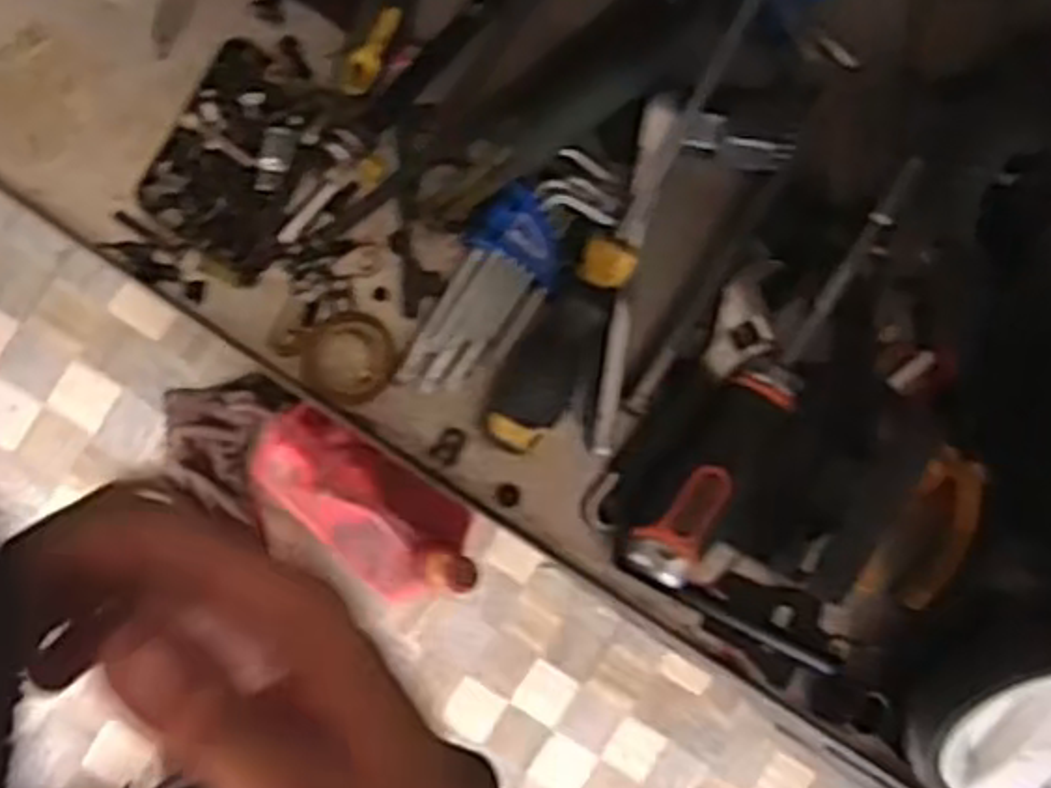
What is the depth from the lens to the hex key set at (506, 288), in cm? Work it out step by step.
Edges: (587, 157), (404, 387)
True size across the line of sight ~ 13.3 cm
Size in pixels = sqrt((587 - 404)**2 + (387 - 157)**2) = 294 px
Focal length ~ 1200 px
Distance from the camera = focal length * true size / size in pixels = 1200 * 13.3 / 294 = 54.3 cm
